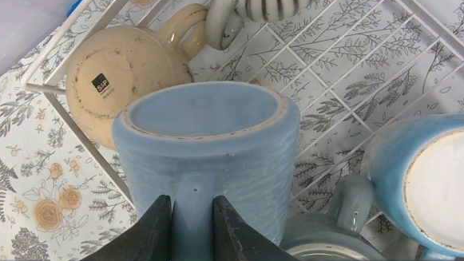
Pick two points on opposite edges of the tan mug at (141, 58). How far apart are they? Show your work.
True size ≈ 12.8 cm
Edges: (73, 117), (202, 6)
Size in pixels = √((202 − 73)² + (117 − 6)²) = 170 px
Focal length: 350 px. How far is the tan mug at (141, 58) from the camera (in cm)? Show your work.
Distance from the camera = focal length × true size ÷ size in pixels = 350 × 12.8 ÷ 170 = 26.4 cm
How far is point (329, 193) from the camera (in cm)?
33.8
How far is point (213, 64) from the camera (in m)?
0.358
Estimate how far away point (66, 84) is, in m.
0.253
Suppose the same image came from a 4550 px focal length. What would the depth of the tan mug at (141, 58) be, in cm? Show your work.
Distance from the camera = focal length × true size ÷ size in pixels = 4550 × 12.8 ÷ 170 = 342.6 cm
